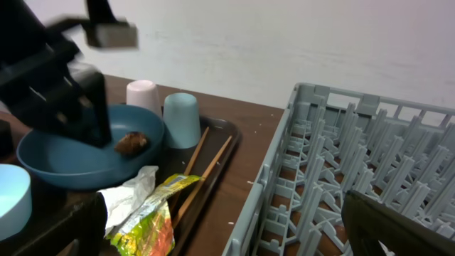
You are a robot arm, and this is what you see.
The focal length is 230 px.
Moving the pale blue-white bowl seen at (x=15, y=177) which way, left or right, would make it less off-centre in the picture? right
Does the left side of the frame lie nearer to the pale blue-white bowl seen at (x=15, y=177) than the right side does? yes
